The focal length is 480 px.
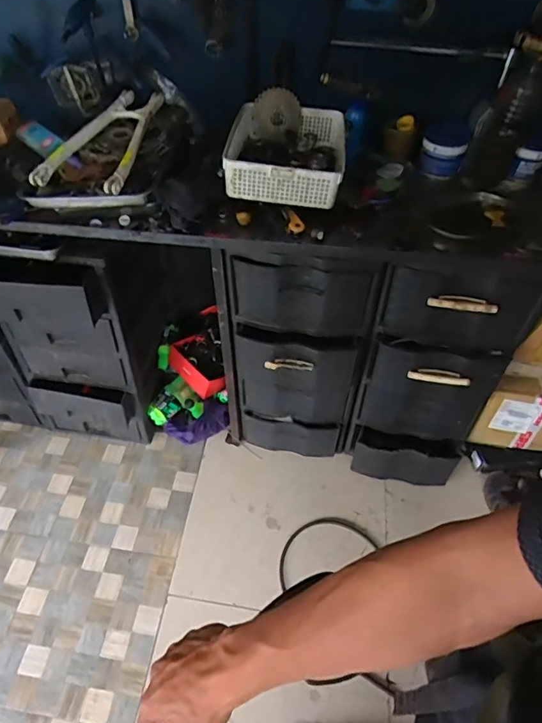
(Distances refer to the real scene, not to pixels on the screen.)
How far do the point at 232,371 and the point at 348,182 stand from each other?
58.3 centimetres

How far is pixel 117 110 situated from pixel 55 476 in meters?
1.140

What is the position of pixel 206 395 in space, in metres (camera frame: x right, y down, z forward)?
(-0.211, 0.108, 1.584)

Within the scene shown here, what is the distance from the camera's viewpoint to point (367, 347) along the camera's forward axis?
1179mm

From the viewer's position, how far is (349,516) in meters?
1.510

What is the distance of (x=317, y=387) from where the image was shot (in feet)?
4.390

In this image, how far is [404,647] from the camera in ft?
1.281

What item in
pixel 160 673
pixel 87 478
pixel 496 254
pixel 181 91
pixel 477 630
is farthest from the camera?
pixel 87 478

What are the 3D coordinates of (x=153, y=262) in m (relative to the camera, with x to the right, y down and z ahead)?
(-0.389, -0.328, 1.577)

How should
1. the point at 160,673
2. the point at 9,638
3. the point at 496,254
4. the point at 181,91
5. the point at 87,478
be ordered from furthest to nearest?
the point at 87,478 → the point at 9,638 → the point at 181,91 → the point at 496,254 → the point at 160,673

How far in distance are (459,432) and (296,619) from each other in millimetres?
1135

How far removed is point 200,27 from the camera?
3.374 feet

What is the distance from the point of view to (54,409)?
5.071 ft

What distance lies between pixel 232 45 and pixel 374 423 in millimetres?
1058

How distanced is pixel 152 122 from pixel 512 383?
1.101 metres

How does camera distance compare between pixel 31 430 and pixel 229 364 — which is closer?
pixel 229 364

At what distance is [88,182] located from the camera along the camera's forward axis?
3.169 ft

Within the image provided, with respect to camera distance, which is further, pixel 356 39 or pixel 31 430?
pixel 31 430

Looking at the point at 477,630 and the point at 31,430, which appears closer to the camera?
the point at 477,630

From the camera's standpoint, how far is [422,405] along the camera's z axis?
4.455ft

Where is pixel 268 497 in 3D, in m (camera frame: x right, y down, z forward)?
(-0.010, 0.420, 1.523)

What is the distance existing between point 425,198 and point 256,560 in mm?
1083

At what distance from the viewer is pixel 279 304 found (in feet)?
3.695
